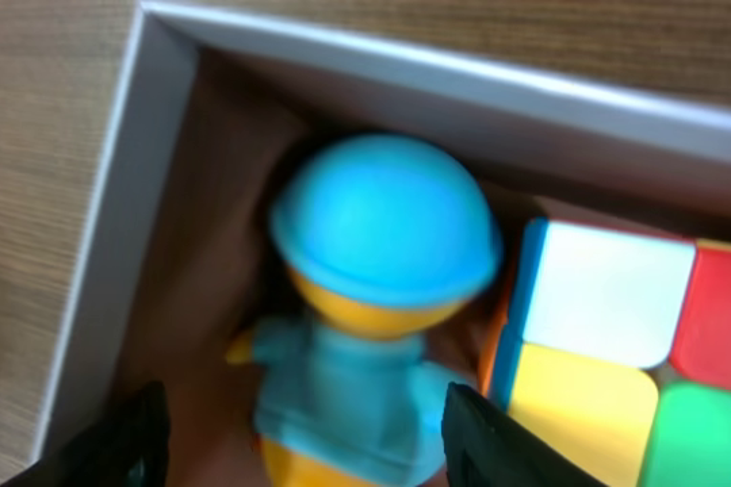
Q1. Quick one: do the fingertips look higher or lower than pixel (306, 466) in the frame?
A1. higher

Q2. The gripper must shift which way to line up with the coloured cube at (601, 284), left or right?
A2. right

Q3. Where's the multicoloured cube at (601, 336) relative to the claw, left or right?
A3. right

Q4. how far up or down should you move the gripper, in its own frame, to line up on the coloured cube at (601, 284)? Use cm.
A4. 3cm up

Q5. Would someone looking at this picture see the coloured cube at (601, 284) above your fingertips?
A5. yes

